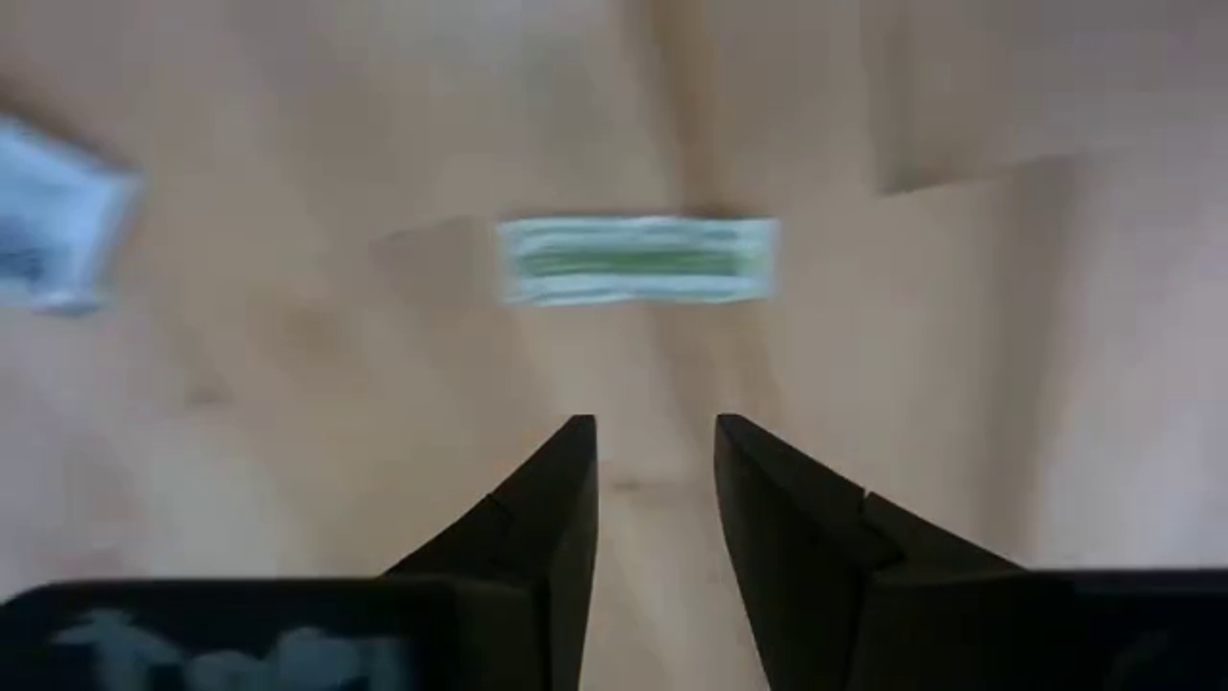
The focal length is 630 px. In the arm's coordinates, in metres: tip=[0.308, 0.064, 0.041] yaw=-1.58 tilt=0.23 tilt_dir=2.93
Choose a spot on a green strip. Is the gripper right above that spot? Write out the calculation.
Green strip: pixel (639, 260)
Spot straight below the gripper: (666, 287)
Offset right in the picture ≈ -0.007 m
Offset up in the picture ≈ 0.008 m
Picture right, in the arm's axes = (cos(yaw), sin(yaw)) = (cos(-1.58), sin(-1.58)) = (-0.009, -1.000)
Picture up, in the arm's axes = (-sin(yaw), cos(yaw)) = (1.000, -0.009)
Move = offset right × picture right + offset up × picture up = -0.007 × (-0.009, -1.000) + 0.008 × (1.000, -0.009) = (0.008, 0.007) m
Target = tip + move = (0.308, 0.064) + (0.008, 0.007) = (0.316, 0.071) m
Length of the move = √(0.008² + 0.007²) = 0.011 m
Lined up (within 0.02 m)? 0.011 < 0.02, so yes
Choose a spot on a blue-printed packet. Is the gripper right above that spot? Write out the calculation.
Blue-printed packet: pixel (48, 231)
Spot straight below the gripper: (666, 287)
Offset right in the picture ≈ -0.147 m
Offset up in the picture ≈ 0.017 m
Picture right, in the arm's axes = (cos(yaw), sin(yaw)) = (cos(-1.58), sin(-1.58)) = (-0.009, -1.000)
Picture up, in the arm's axes = (-sin(yaw), cos(yaw)) = (1.000, -0.009)
Move = offset right × picture right + offset up × picture up = -0.147 × (-0.009, -1.000) + 0.017 × (1.000, -0.009) = (0.018, 0.147) m
Target = tip + move = (0.308, 0.064) + (0.018, 0.147) = (0.326, 0.211) m
Length of the move = √(0.018² + 0.147²) = 0.148 m
Lined up (within 0.02 m)? 0.148 ≥ 0.02, so no
